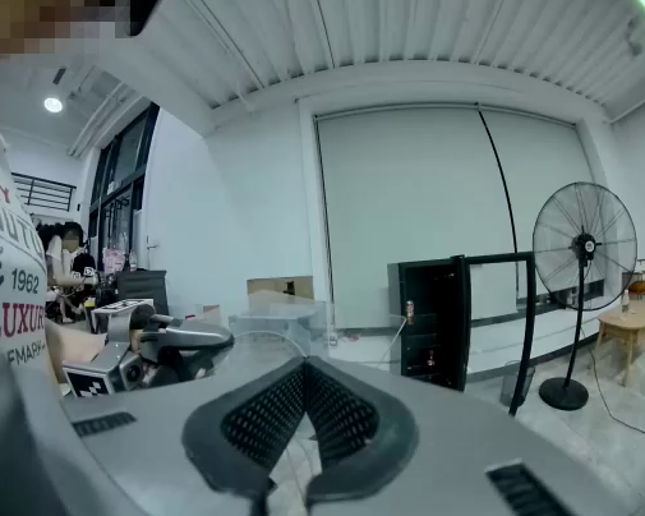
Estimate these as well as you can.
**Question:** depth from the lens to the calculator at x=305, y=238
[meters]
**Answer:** I can't find the calculator in this picture.

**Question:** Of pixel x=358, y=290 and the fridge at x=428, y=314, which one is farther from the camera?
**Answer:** Pixel x=358, y=290.

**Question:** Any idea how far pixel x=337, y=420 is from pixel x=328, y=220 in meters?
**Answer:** 1.57 m.

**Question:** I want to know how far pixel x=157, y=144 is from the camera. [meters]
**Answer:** 2.06 m.

